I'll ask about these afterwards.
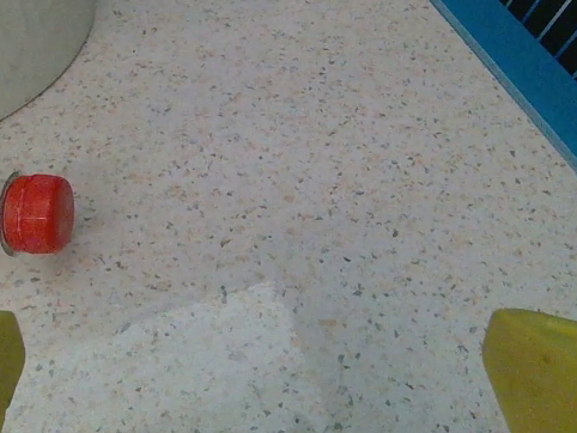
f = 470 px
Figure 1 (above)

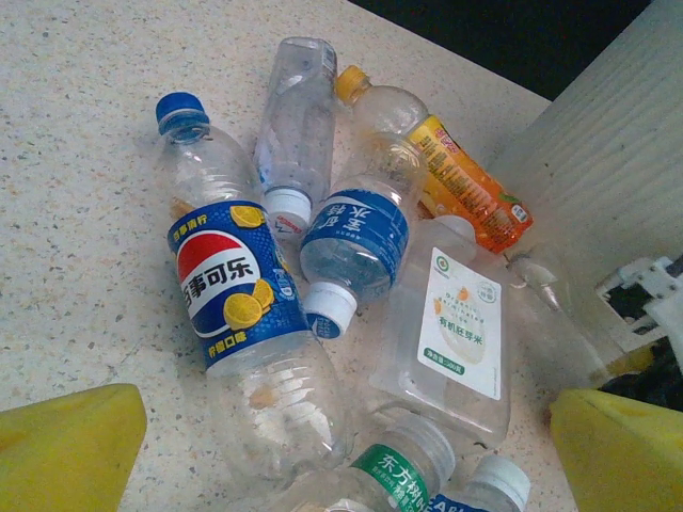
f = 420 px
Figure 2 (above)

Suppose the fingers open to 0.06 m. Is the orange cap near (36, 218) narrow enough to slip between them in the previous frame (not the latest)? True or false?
True
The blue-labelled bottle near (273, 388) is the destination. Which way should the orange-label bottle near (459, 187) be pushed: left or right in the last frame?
Left
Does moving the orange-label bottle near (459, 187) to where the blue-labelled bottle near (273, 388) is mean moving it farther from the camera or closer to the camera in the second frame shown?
Closer
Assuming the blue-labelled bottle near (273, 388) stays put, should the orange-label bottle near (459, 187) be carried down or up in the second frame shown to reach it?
Down
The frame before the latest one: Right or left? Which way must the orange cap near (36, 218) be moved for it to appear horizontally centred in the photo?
Right
